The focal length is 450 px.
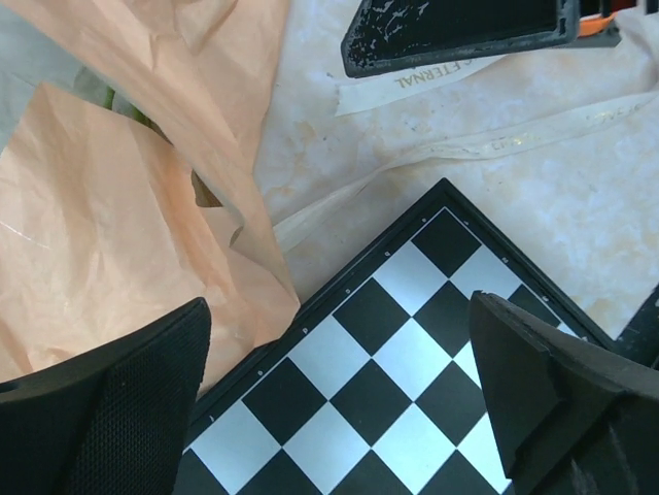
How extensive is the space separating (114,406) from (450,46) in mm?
130

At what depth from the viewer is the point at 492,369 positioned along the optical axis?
12.6 cm

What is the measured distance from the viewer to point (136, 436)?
0.10 meters

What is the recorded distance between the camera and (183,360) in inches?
4.85

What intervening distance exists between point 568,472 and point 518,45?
0.348 feet

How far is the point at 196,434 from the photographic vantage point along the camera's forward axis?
246 millimetres

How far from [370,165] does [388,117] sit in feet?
0.15

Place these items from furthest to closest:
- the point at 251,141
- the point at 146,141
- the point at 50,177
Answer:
the point at 251,141, the point at 146,141, the point at 50,177

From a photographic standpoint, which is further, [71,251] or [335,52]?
[335,52]

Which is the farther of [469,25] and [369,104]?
[369,104]

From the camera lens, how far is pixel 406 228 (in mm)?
292

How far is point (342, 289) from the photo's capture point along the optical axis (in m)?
0.28

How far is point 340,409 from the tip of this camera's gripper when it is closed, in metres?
0.13

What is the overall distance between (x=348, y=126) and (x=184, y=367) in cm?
27.0

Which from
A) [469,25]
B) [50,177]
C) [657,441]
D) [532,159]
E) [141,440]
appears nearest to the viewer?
[657,441]

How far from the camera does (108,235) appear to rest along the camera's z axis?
0.28 m

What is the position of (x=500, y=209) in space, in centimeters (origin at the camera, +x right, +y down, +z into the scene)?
(13.4, -3.0, 34.3)

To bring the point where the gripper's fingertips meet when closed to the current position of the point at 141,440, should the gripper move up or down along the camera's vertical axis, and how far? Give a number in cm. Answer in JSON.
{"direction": "down", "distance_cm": 2.3}

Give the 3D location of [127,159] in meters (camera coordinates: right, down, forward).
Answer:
(-0.130, -0.057, 0.288)

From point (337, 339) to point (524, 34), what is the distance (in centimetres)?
19.2

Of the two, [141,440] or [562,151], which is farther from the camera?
[562,151]

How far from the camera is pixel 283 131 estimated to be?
34.9 centimetres

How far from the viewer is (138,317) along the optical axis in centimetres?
27.4

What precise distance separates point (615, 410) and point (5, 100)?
413mm

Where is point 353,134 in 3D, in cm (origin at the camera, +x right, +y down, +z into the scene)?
(1.9, -9.0, 35.3)

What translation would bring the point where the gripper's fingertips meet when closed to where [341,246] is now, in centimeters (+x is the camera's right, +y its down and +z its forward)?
(0.3, -2.0, 17.5)

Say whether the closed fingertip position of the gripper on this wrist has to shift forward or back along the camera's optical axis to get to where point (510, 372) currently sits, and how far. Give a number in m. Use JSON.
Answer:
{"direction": "back", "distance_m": 0.036}
